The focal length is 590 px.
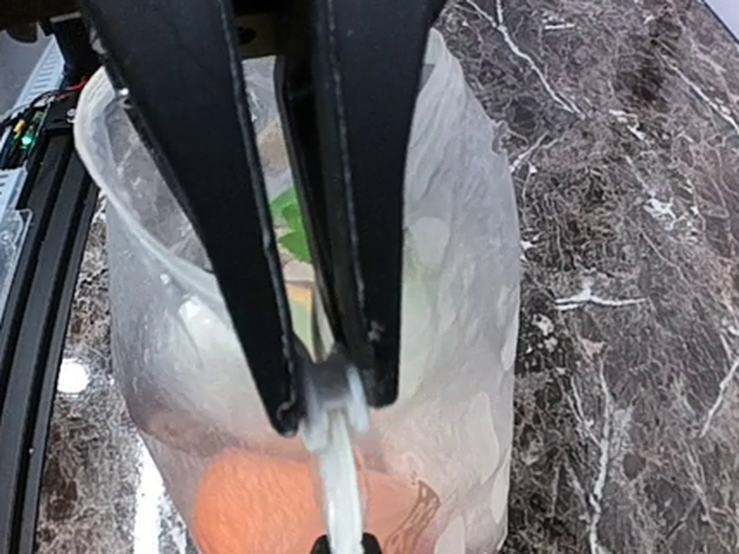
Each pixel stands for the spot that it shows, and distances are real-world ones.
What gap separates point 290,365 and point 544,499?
11.52 inches

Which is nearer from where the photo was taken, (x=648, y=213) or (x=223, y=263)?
(x=223, y=263)

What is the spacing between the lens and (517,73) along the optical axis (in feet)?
1.770

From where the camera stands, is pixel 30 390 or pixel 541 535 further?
pixel 30 390

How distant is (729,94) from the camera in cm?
53.7

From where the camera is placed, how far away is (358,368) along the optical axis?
83 millimetres

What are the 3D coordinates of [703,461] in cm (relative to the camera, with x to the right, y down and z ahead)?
(21.5, 12.0, 32.8)

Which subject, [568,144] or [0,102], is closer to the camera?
[568,144]

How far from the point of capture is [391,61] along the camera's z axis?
69mm

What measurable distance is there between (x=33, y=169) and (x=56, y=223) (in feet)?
0.255

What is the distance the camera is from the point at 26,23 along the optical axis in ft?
0.308

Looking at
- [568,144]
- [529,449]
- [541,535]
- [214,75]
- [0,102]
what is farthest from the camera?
[0,102]

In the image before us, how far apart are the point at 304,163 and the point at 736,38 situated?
0.793 meters

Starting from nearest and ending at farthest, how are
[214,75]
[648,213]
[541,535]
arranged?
[214,75], [541,535], [648,213]

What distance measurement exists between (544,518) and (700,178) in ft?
1.089

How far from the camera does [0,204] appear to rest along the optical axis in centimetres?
44.1

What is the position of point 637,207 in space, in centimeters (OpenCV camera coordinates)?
(21.7, -5.4, 44.3)

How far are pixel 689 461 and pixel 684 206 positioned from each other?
22.0 centimetres

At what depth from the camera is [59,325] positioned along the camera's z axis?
0.380 metres

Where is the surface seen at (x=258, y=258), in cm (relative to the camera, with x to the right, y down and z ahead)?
(-1.3, -0.2, 7.1)

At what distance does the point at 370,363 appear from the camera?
0.080m

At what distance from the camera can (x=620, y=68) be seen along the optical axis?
551mm

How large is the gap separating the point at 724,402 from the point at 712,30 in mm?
505
